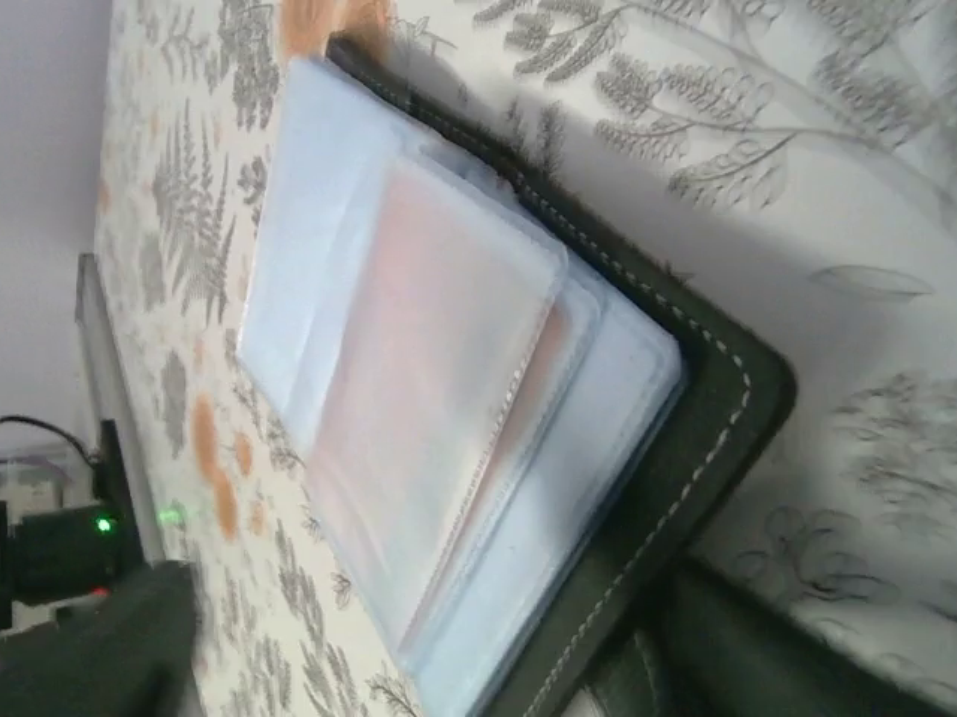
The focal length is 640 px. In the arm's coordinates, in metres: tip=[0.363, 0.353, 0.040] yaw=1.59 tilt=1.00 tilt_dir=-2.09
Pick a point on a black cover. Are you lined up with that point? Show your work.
Black cover: at (731, 410)
Where the gripper would land, going straight down: (537, 565)
Error right in the picture ~ 0.035 m
Error up in the picture ~ 0.027 m
Picture right, in the arm's axes = (cos(yaw), sin(yaw)) = (cos(1.59), sin(1.59)) = (-0.019, 1.000)
Picture up, in the arm's axes = (-sin(yaw), cos(yaw)) = (-1.000, -0.019)
Move = error right * picture right + error up * picture up = 0.035 * (-0.019, 1.000) + 0.027 * (-1.000, -0.019) = (-0.028, 0.034) m
New position = tip + move = (0.363, 0.353) + (-0.028, 0.034) = (0.335, 0.387) m
Length of the move = sqrt((-0.028)**2 + 0.034**2) = 0.044 m
Lined up (within 0.02 m)? 0.044 >= 0.02, so no
